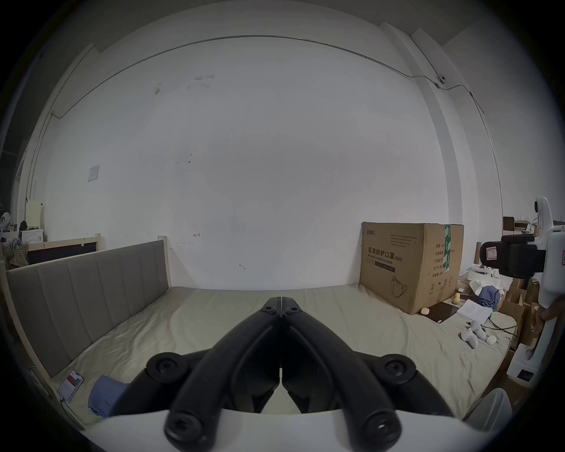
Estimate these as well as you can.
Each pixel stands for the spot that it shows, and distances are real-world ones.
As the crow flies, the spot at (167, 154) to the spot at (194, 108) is 46.3cm.
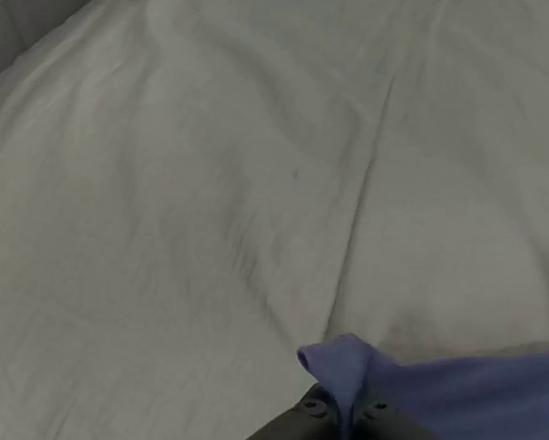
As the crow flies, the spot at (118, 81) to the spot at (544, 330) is 34.2cm.
